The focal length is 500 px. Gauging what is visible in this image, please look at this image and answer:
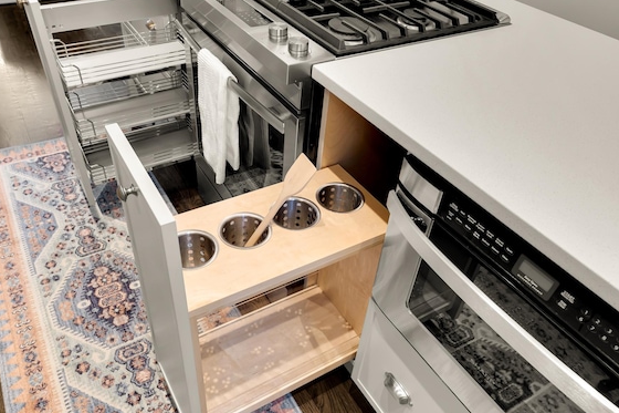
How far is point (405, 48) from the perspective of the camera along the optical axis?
106 cm

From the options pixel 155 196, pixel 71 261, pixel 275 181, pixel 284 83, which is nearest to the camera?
pixel 155 196

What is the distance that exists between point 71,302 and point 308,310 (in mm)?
762

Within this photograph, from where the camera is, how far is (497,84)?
956mm

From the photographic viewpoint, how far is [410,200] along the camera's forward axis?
88 cm

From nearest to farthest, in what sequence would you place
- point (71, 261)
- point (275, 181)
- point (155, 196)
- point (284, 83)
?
point (155, 196)
point (284, 83)
point (275, 181)
point (71, 261)

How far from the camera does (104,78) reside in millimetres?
1586

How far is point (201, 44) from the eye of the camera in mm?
1437

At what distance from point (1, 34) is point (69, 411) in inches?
107

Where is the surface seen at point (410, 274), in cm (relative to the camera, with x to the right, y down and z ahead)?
(19, 13, 95)

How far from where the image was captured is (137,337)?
4.81 ft

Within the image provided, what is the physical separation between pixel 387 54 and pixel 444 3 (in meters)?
0.37

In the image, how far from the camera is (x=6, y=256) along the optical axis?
1.65 metres

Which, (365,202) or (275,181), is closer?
(365,202)

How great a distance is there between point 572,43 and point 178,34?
117 cm

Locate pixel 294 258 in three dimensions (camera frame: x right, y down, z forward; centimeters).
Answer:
(-3, 9, 90)

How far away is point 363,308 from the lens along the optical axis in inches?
49.5

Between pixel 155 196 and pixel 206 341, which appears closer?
pixel 155 196

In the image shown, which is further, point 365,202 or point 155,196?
point 365,202

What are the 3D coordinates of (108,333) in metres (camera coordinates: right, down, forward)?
(-0.60, 0.38, 1.47)

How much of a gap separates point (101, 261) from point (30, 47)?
1.93 m

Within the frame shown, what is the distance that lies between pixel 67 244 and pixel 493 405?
1468mm

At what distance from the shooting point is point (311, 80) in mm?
1008
